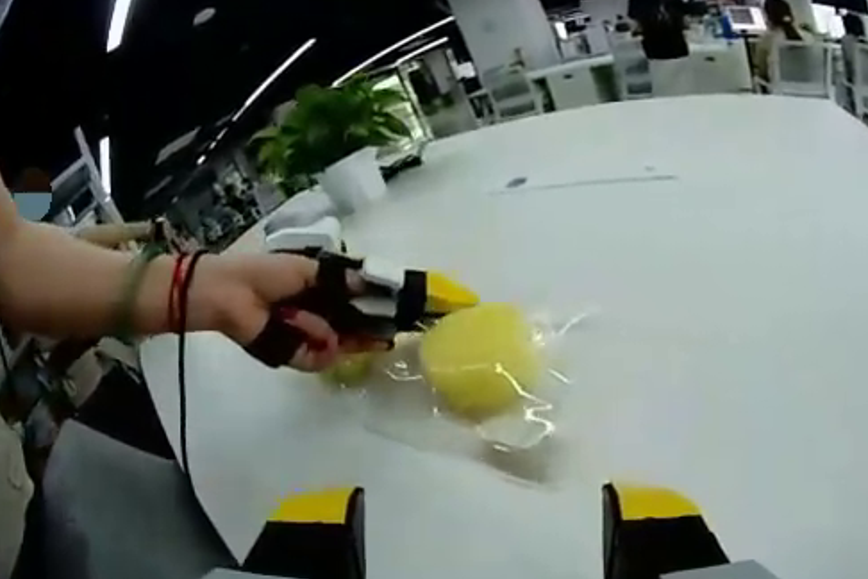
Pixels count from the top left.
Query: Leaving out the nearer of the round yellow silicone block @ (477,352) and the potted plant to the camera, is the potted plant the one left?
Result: yes
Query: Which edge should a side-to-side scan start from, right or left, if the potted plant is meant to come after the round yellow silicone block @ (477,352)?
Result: right
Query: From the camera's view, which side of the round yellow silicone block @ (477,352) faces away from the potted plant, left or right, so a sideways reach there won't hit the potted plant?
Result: right
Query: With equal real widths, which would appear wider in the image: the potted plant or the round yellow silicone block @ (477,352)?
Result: the round yellow silicone block
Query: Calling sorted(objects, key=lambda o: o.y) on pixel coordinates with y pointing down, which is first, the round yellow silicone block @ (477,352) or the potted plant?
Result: the potted plant
